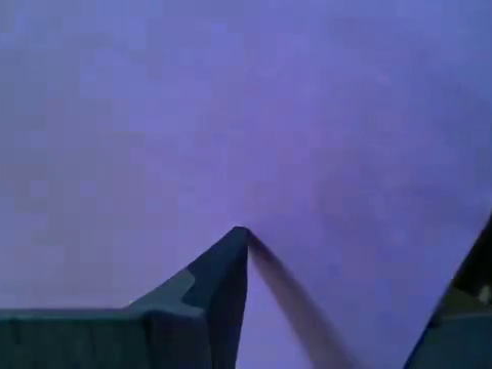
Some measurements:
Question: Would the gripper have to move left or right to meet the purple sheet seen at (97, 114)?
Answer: left

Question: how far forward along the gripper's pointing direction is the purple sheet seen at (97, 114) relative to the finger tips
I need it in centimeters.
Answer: 1.5 cm

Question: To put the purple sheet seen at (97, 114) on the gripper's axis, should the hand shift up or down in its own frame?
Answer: up

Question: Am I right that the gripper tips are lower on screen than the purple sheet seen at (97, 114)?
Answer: yes

